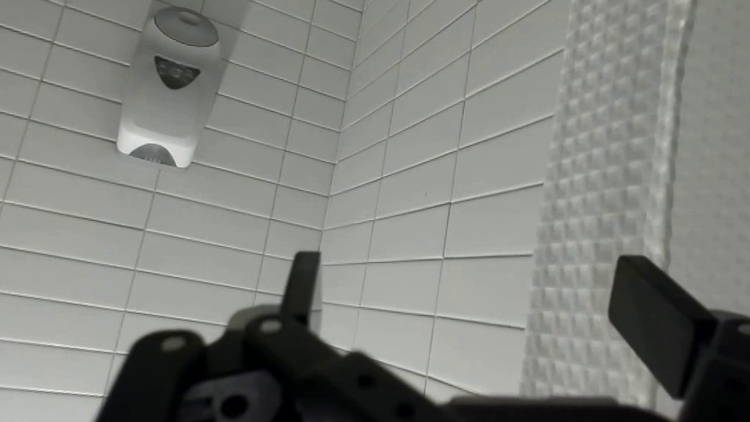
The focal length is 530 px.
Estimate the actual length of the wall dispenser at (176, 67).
My estimate is 27.9 centimeters.

